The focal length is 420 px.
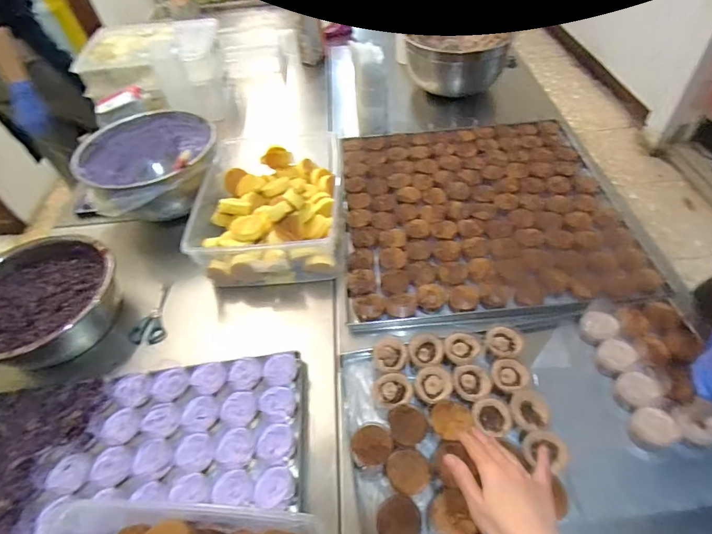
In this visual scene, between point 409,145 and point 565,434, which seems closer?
point 565,434

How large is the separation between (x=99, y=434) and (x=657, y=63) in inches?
103.60

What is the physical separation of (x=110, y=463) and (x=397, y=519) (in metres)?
0.415

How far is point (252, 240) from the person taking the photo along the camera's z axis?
2.759 ft

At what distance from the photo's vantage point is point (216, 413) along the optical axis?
65.2 cm

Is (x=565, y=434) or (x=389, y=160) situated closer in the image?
(x=565, y=434)

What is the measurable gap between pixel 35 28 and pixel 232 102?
69.3 cm

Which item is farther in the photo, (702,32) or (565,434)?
(702,32)

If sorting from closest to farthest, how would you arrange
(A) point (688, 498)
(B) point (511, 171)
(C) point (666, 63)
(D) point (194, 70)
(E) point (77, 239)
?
(A) point (688, 498) < (E) point (77, 239) < (B) point (511, 171) < (D) point (194, 70) < (C) point (666, 63)

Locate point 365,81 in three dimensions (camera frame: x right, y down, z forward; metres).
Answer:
(0.026, -0.460, 1.039)

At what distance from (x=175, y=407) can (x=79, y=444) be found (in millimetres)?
139

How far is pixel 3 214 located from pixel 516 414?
236.3 cm

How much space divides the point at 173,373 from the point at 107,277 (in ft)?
0.720

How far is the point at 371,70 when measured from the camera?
1.027m

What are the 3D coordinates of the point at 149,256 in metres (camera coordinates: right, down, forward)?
(-0.472, -0.025, 0.997)

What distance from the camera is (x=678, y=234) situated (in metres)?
1.704

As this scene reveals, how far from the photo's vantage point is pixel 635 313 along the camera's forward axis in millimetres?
707

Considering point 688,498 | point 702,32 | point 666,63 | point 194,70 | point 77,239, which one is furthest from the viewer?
point 666,63

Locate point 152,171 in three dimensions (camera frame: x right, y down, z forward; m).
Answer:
(-0.504, -0.238, 1.074)

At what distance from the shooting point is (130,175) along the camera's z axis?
1.021 meters

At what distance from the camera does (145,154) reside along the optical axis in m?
1.076

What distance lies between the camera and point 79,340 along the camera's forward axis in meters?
0.806

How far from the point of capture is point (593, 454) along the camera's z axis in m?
0.586
